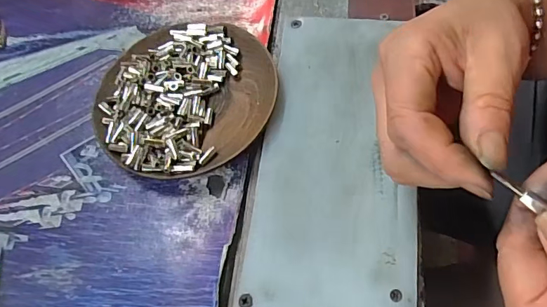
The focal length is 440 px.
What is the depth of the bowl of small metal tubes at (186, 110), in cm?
28.7
